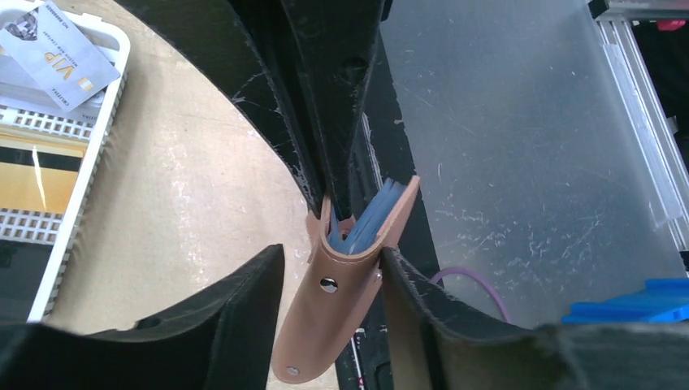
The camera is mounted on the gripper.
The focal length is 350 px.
### How far is the pale credit card @ (44,41) from the end of the gripper fingers? Measure in centimetres.
Looks like 32.6 cm.

### Do we move right or left to line up with the gold striped credit card @ (41,156)?
From what I can see, left.

### How far must the end effector move forward until its tips are level with the gold striped credit card @ (41,156)? Measure in centimetres.
That'd be 13.0 cm.

